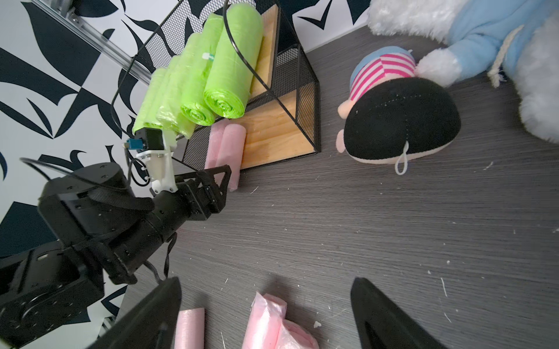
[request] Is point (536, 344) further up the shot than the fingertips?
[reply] No.
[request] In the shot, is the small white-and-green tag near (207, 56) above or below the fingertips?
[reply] In the shot, the small white-and-green tag near (207, 56) is above the fingertips.
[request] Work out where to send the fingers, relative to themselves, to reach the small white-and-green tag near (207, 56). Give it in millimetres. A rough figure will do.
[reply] Approximately 85 mm to the left, 105 mm up and 237 mm forward.
